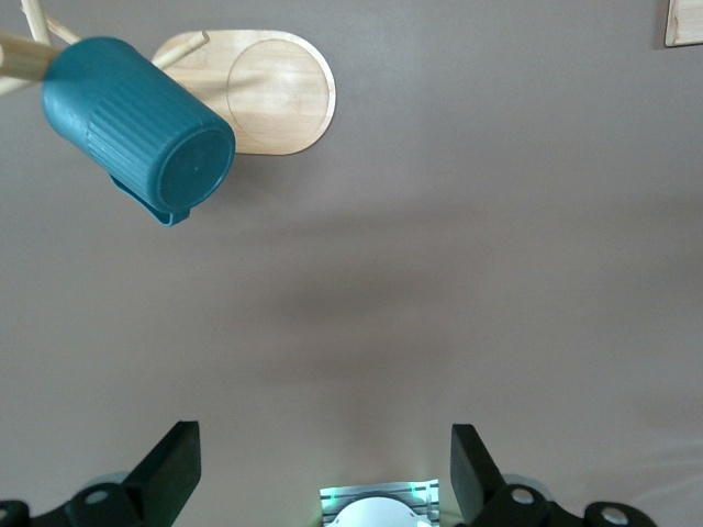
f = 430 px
1. how far forward must the claw go to be level with the cup at [137, 125]
Answer in a sentence.
Along the gripper's pointing direction, the cup at [137, 125] lies ahead of the fingertips by 10.3 cm.
2. Up or down, in the image from the gripper's camera, to point the fingers at the cup at [137, 125]? Answer in a sentence.
For pointing at the cup at [137, 125], the required shift in the wrist image is up.
3. What left-right shift would put the TCP in line with the cup at [137, 125]? Answer in a sentence.
With respect to the gripper tips, the lateral displacement of the cup at [137, 125] is 12.1 cm to the left.
